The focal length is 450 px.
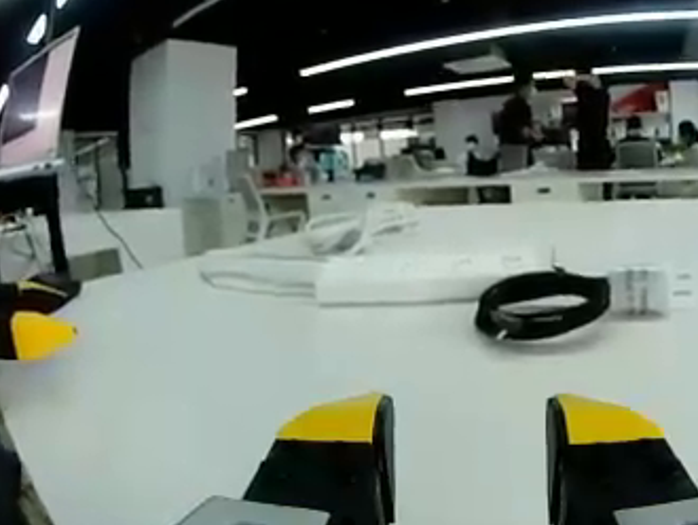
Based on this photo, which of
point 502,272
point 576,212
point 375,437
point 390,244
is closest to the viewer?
point 375,437

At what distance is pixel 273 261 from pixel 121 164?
16.499 feet

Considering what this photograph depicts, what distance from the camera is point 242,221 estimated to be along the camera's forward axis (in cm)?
375.0

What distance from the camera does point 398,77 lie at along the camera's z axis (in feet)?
14.447

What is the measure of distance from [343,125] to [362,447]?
4971 millimetres

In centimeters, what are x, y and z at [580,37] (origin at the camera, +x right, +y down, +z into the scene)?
(225.5, -229.3, 367.0)

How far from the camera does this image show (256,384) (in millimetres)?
274

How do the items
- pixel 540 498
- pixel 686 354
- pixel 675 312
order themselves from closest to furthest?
1. pixel 540 498
2. pixel 686 354
3. pixel 675 312

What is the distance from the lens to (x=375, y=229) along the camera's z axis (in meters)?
0.736

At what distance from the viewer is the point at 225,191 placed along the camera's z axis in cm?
421.2

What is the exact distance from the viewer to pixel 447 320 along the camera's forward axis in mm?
351

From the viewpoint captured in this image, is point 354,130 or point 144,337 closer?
point 144,337

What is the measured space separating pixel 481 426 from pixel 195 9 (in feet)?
15.531

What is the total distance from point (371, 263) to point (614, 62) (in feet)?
15.048

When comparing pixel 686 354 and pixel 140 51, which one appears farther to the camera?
pixel 140 51

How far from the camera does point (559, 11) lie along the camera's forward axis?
3.461 metres

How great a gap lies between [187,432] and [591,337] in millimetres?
257

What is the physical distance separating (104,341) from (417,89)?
4.473 metres

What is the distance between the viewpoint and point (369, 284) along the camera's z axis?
0.403 metres

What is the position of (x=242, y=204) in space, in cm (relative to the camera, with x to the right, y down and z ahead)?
(-92.0, -46.4, 372.3)

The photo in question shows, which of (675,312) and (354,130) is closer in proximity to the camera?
(675,312)

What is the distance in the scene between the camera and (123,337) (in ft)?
1.217

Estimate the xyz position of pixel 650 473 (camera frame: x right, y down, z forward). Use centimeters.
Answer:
(5.5, 4.4, 6.6)
